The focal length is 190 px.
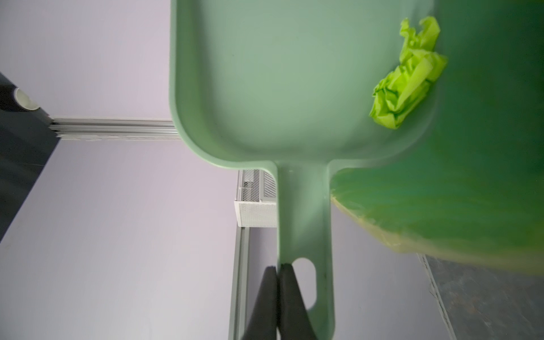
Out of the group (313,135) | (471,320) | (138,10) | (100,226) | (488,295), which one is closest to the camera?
(313,135)

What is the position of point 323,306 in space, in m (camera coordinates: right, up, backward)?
(0.022, -0.061, -0.089)

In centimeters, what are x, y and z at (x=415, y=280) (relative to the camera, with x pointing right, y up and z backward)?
(31.4, -23.7, -43.0)

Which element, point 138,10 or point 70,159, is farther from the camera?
point 70,159

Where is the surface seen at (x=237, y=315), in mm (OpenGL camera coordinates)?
(-75, -267, -370)

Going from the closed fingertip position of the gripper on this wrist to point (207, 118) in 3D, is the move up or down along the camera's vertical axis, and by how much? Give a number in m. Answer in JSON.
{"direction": "up", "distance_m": 0.080}

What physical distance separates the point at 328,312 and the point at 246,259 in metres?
0.36

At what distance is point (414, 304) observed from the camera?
0.41 m

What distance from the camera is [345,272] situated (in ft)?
1.44

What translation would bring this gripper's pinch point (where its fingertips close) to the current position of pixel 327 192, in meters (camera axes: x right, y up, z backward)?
(0.027, 0.039, 0.000)

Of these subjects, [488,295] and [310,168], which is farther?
[488,295]

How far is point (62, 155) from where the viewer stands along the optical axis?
538 millimetres

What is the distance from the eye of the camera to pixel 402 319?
0.40 m

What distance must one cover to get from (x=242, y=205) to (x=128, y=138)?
1.551ft

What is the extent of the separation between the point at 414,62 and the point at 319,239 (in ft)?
0.35

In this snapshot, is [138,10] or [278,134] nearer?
[278,134]

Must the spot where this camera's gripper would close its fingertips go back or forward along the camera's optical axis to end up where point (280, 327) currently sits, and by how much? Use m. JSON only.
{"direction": "back", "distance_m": 0.029}

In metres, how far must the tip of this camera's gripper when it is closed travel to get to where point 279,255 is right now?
0.01

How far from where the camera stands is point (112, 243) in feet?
1.45

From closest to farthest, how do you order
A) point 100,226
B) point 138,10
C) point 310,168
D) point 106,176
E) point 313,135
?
point 310,168 → point 313,135 → point 138,10 → point 100,226 → point 106,176

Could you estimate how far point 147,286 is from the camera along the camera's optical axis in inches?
16.03

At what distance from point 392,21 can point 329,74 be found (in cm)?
5.5

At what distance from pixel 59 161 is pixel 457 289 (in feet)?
3.14

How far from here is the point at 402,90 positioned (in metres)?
0.11

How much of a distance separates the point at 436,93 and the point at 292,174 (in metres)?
0.09

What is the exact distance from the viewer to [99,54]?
0.42 meters

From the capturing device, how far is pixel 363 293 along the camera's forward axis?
0.42m
